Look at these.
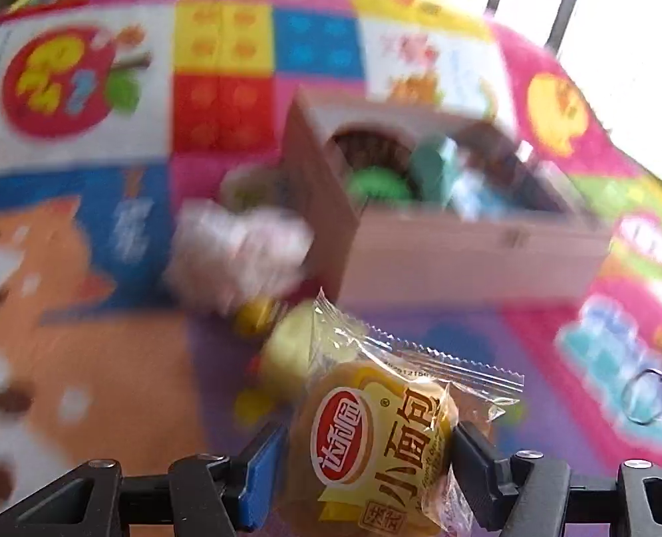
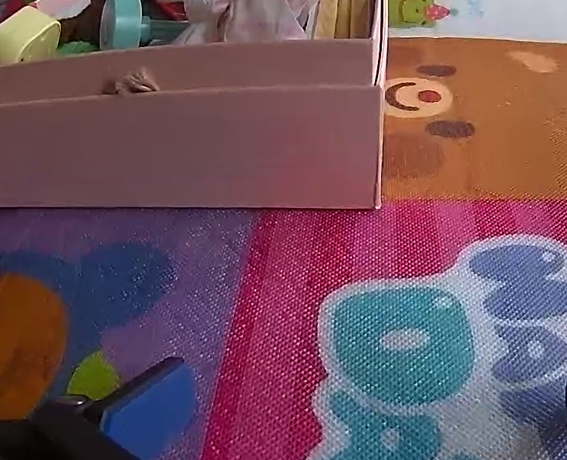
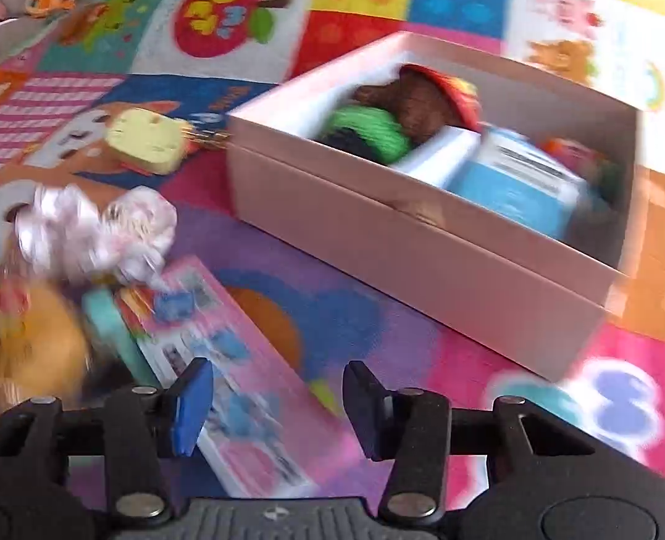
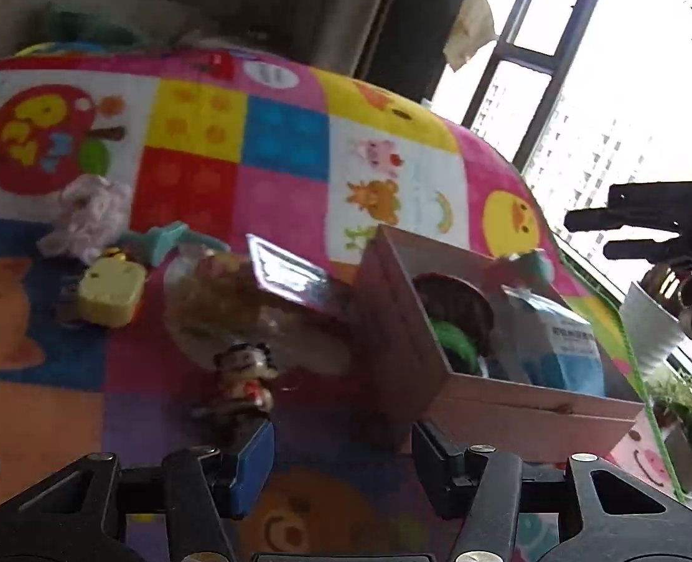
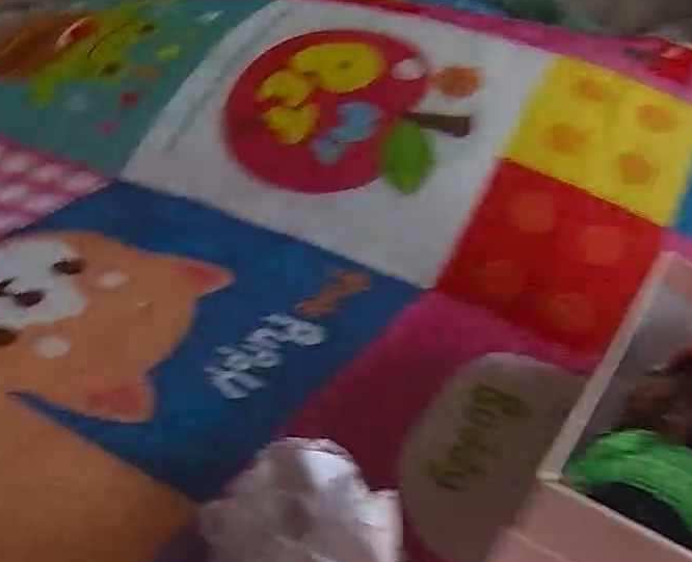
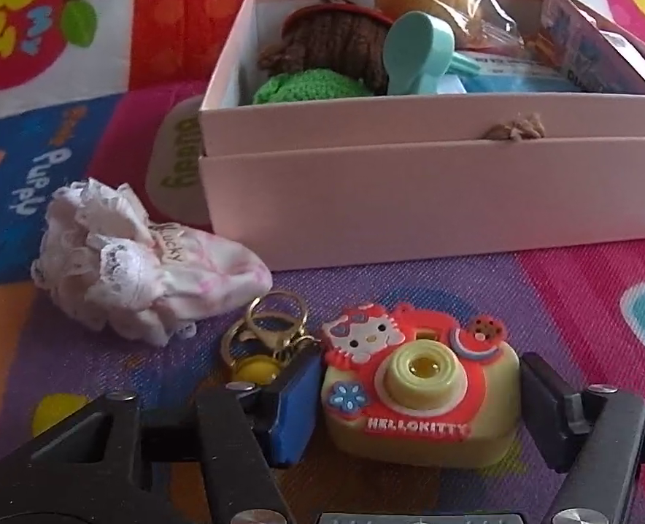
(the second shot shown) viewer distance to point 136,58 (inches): 7.3
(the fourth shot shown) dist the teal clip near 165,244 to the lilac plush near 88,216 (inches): 2.7
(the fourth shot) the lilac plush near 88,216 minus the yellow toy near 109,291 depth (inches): 1.8
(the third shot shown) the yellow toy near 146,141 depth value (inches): 11.2
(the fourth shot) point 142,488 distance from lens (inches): 3.3
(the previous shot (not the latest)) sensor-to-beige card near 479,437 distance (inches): 11.1
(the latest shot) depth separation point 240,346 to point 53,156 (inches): 4.5
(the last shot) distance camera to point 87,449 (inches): 3.3
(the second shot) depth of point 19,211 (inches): 9.4
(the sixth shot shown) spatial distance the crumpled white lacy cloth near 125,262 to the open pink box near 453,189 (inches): 4.3
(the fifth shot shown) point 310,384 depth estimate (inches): 11.4
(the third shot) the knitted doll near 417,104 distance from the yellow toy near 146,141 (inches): 7.1
